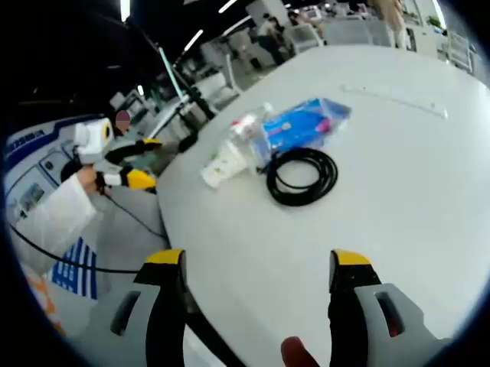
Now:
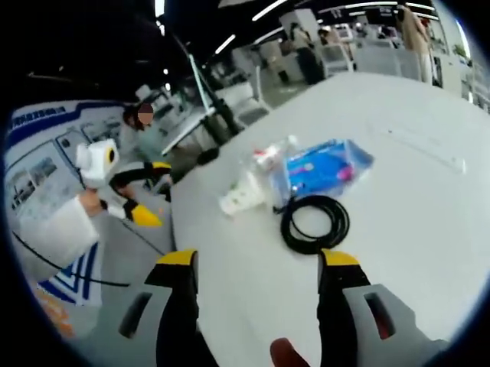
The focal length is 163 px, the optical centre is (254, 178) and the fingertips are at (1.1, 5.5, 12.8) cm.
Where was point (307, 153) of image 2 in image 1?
[283, 114]
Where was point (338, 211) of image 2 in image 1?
[324, 160]
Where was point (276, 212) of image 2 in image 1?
[259, 171]
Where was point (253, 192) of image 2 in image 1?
[235, 158]
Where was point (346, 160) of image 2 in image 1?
[323, 114]
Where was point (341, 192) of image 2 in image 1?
[322, 143]
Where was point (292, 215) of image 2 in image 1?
[277, 171]
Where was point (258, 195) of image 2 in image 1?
[240, 161]
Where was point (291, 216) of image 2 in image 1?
[275, 173]
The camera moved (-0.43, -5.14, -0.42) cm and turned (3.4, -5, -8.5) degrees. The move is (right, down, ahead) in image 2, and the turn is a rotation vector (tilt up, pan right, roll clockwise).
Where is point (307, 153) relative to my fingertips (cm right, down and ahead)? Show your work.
In image 1: (283, 114)
Lens distortion: too large to triangulate
Depth ≈ 32.5 cm
Right of the camera ≈ 11.1 cm
Down from the camera ≈ -5.3 cm
Offset = (right, down, depth) - fingertips = (11.1, -5.3, 32.5) - (1.1, 5.5, 12.8) = (10.0, -10.8, 19.7) cm
Would closing now pinch that exact spot? no
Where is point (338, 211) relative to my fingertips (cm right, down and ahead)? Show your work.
In image 1: (324, 160)
Lens distortion: too large to triangulate
Depth ≈ 23.3 cm
Right of the camera ≈ 13.6 cm
Down from the camera ≈ 5.3 cm
Offset = (right, down, depth) - fingertips = (13.6, 5.3, 23.3) - (1.1, 5.5, 12.8) = (12.5, -0.2, 10.5) cm
Would closing now pinch that exact spot? no
